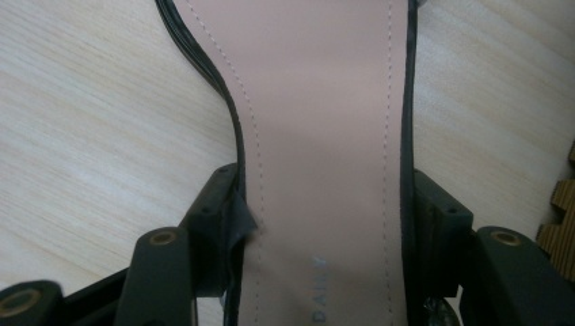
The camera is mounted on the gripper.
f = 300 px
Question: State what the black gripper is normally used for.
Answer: grasping and holding objects

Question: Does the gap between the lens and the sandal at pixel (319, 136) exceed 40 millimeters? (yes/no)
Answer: yes

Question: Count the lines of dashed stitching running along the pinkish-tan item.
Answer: There are two lines of stitching.

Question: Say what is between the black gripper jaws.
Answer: a pinkish-tan item with stitched edges

